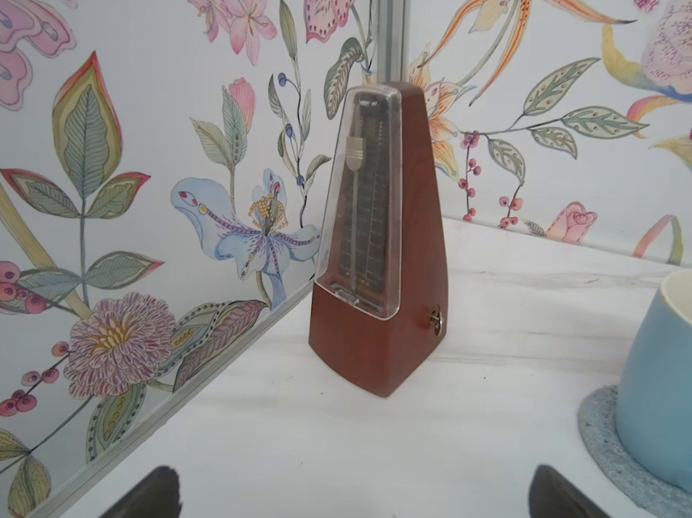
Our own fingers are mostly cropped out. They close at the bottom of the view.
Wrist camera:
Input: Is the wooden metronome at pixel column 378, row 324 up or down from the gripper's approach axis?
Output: down
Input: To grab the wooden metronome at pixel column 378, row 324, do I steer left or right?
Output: right
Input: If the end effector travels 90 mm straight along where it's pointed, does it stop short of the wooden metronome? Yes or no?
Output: yes
